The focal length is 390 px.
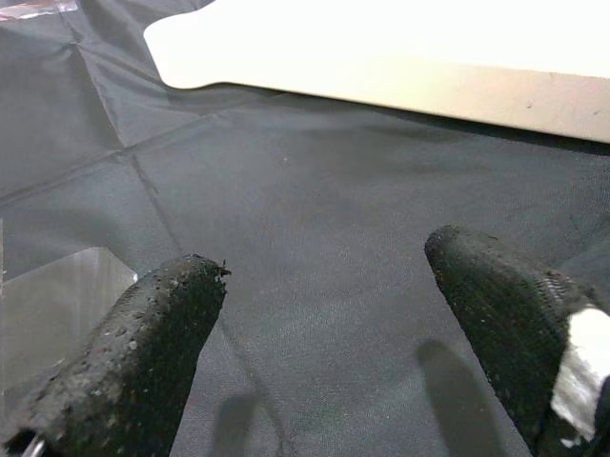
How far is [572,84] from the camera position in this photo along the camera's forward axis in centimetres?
19.8

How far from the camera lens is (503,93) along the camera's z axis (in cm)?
21.7

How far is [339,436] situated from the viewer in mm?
131

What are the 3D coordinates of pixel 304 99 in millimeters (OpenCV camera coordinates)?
(-2, -91, 272)

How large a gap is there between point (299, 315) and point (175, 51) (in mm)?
225

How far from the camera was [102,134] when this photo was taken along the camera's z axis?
0.260 m

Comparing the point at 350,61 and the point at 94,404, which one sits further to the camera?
the point at 350,61

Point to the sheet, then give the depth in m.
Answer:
(315, 191), 0.209 m

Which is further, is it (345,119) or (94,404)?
(345,119)

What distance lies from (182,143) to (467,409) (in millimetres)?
210

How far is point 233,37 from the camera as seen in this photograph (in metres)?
0.275

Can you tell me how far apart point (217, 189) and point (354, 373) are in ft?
0.405

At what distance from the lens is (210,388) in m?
0.144

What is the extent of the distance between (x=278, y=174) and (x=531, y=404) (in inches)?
6.82

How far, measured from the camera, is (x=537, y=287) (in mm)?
67

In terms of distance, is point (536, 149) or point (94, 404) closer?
point (94, 404)

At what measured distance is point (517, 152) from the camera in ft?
0.709

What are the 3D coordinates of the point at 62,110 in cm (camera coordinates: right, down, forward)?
(-17.8, -8.7, 28.4)
